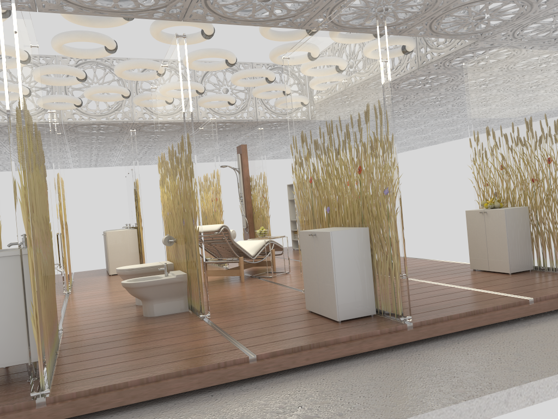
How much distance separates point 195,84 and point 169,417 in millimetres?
6063

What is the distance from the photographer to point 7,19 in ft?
9.54

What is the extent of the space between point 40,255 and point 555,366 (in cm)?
320

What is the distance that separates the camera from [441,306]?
4080 mm

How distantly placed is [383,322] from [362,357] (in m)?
0.39

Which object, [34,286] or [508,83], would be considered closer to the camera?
[34,286]

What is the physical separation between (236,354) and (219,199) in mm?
5305

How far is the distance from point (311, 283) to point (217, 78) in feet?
21.7

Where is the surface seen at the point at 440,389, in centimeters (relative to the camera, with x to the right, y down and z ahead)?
(92, 103, 276)

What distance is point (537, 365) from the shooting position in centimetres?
301

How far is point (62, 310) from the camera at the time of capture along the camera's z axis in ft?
18.2

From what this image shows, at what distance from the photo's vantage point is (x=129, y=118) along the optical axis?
357 inches

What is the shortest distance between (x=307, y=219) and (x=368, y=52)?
1882mm

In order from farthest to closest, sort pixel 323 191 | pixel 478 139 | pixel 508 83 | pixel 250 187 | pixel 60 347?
pixel 250 187, pixel 478 139, pixel 508 83, pixel 323 191, pixel 60 347

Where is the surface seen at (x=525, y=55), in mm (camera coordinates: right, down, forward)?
(2723, -1698, 5349)

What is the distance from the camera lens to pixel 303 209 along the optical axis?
5.11 metres

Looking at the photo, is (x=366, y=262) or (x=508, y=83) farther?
(x=508, y=83)

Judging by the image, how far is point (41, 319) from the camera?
8.86ft

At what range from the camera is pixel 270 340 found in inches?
137

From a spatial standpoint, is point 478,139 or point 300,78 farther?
point 478,139

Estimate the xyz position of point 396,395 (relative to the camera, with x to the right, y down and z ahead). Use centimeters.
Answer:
(66, 105, 273)

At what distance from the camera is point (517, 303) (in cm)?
403

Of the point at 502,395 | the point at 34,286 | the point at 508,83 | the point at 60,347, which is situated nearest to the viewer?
the point at 502,395
